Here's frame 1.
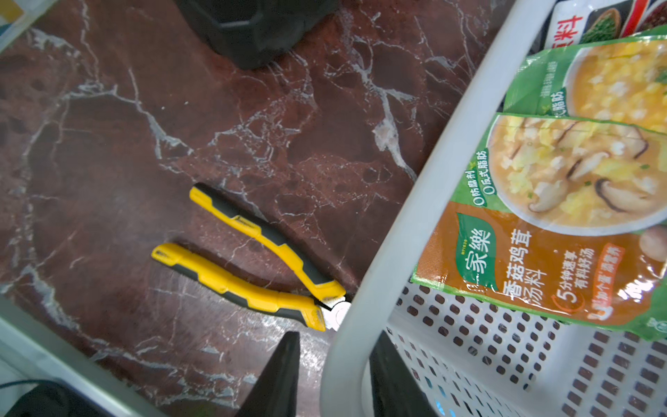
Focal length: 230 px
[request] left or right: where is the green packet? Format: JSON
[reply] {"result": "right"}
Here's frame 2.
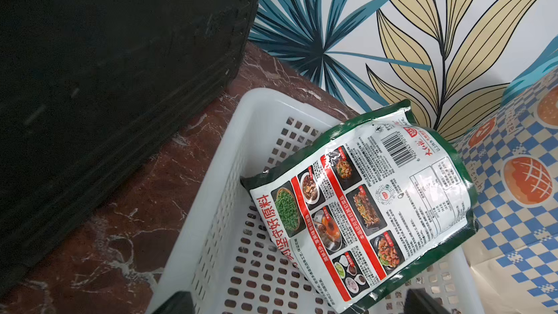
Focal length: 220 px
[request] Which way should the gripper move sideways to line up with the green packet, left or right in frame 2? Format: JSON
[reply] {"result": "right"}
